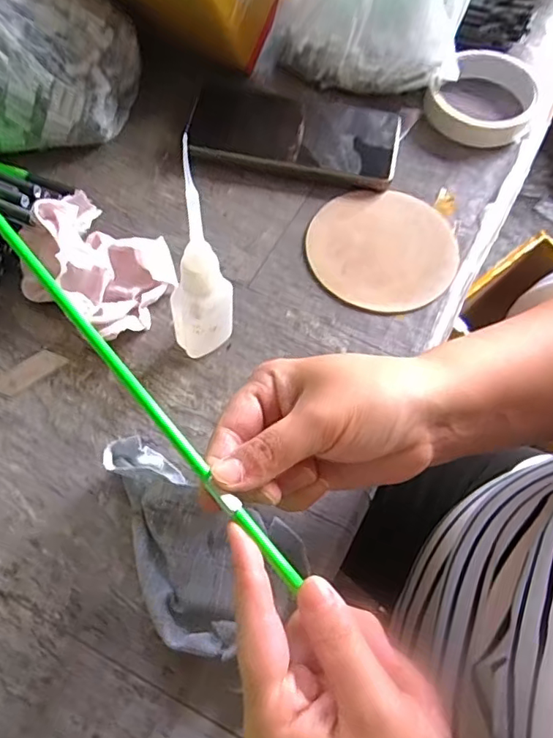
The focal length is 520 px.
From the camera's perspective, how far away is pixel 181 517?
27.2cm

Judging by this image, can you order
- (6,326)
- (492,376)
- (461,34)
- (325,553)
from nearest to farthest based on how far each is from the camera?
(492,376), (325,553), (6,326), (461,34)

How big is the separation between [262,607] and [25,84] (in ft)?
1.25

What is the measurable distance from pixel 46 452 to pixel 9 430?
0.094 ft

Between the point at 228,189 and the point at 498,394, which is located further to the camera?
the point at 228,189

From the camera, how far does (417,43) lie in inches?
18.16

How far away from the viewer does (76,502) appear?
29.2 centimetres

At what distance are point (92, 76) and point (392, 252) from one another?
0.25m

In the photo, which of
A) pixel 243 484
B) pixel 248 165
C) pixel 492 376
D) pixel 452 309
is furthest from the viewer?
pixel 248 165

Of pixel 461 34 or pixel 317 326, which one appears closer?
pixel 317 326

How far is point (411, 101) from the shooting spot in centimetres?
47.7

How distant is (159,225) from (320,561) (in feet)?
0.88

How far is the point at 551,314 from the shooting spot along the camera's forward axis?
0.30 meters

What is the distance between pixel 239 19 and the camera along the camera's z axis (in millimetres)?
434

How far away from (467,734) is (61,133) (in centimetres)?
46.8

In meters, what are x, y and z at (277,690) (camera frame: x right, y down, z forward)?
(-0.001, 0.119, 0.175)

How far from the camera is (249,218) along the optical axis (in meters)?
0.41

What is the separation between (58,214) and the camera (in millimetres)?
347

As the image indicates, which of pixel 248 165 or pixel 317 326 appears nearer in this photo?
pixel 317 326

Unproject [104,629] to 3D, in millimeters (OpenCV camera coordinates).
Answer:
(-95, 144, 259)

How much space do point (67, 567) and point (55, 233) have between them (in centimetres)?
20.5

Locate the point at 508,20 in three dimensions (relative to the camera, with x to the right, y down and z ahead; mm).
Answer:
(186, -279, 499)

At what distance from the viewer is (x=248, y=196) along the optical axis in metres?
0.42
